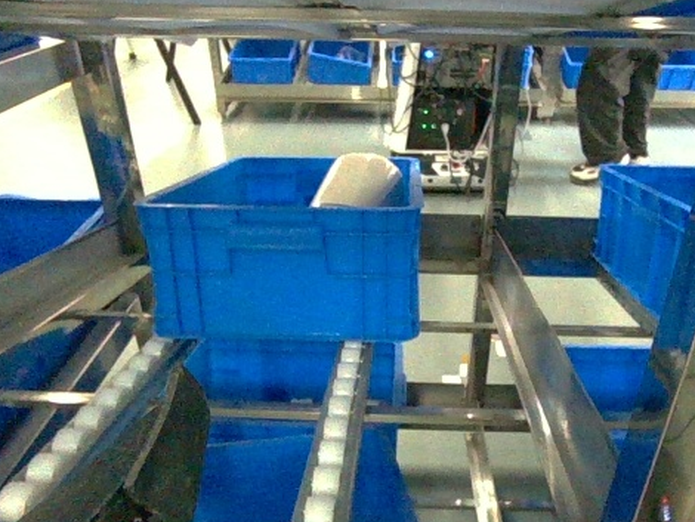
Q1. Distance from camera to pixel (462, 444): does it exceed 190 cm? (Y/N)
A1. N

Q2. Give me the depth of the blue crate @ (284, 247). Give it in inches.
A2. ~26.0 in

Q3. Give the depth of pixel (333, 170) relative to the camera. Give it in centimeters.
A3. ~94.8 cm

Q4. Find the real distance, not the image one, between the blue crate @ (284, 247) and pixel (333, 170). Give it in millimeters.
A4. ~317 mm

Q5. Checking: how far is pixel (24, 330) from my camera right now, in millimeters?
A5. ~802 mm

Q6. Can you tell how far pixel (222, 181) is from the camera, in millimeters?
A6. ~957 mm

